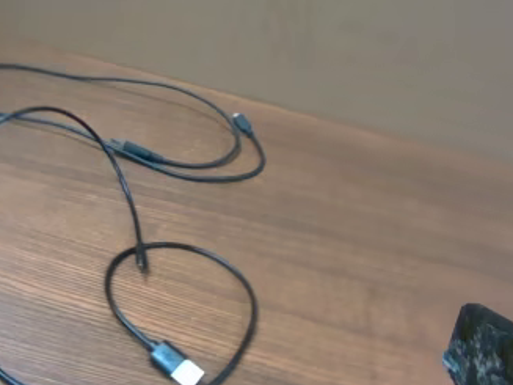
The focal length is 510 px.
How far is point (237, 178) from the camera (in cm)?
46.7
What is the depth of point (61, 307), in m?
0.303
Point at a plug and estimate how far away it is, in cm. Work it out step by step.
Position in the image: (170, 359)
Endpoints: (153, 347), (196, 381)
Size in pixels = sqrt((196 - 153)^2 + (381 - 347)^2) = 55 px
Real size: about 3.0 cm
Depth = focal length * real size / size in pixels = 510 * 3.0 / 55 = 27.8 cm
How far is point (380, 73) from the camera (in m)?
0.589
